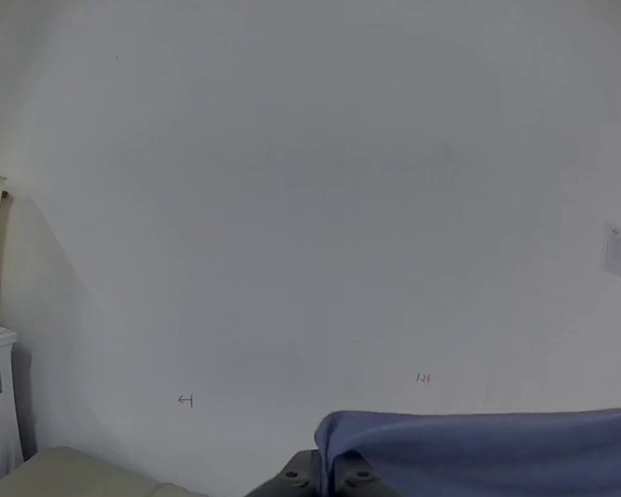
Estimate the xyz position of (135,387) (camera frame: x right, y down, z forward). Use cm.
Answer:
(-53.0, 39.4, 88.4)

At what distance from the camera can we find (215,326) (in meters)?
0.89

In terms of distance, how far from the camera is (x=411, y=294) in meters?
0.88

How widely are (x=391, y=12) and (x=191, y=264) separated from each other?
1001 mm

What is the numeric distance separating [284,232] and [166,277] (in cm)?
35.3

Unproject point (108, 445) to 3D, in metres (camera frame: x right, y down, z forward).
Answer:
(-0.672, 0.609, 0.869)

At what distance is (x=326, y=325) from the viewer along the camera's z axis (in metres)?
0.88

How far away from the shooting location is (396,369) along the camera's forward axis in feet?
2.82

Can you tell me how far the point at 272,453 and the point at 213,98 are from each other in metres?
1.04

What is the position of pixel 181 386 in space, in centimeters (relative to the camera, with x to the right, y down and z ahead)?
(-37.2, 37.8, 87.9)

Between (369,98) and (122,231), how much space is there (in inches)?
31.55

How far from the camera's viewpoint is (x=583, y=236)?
872 mm

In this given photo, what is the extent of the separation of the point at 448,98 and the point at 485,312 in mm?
633

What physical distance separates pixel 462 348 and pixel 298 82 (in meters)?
0.88

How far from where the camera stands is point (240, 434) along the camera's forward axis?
0.86m

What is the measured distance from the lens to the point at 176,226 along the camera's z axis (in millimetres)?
916

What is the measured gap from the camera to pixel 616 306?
84.4cm

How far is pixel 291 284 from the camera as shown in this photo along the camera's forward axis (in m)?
0.89
